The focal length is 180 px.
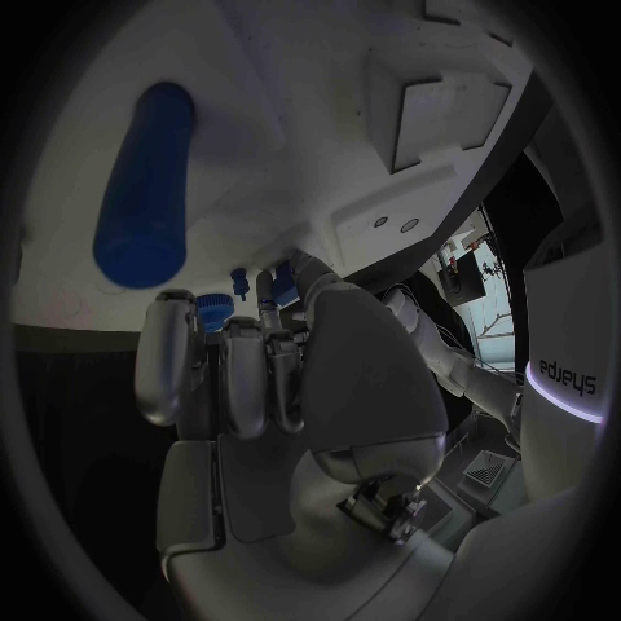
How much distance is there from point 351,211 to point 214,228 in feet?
0.31

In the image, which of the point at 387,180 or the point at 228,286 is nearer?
the point at 387,180

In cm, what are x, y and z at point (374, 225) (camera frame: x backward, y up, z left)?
(-13.9, 5.9, -6.0)

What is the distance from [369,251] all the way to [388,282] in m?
0.35

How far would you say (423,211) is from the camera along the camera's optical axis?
0.467 ft

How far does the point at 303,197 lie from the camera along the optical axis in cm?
9.7

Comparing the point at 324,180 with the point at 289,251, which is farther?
the point at 289,251

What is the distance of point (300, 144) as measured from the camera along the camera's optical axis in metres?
0.07

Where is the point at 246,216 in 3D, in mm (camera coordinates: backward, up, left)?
(-93, 43, 35)

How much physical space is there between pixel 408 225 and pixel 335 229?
91 millimetres

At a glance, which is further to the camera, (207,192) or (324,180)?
(324,180)

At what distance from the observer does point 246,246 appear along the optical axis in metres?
0.12

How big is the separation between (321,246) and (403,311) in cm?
27.4

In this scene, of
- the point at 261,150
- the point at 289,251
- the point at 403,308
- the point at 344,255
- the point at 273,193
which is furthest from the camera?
the point at 403,308

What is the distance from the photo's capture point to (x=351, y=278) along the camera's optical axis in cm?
29.9

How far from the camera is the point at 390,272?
0.38 meters

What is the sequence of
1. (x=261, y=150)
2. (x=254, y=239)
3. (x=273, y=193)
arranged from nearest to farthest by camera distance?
(x=261, y=150) → (x=273, y=193) → (x=254, y=239)

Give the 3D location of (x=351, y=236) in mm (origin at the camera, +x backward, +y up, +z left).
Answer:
(-144, 51, -39)

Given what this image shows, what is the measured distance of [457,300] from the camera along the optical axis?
4.106 ft

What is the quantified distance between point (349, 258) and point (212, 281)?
145mm

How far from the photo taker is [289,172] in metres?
0.08

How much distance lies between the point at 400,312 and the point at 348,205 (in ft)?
0.93

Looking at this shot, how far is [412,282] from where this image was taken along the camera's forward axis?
1.12m
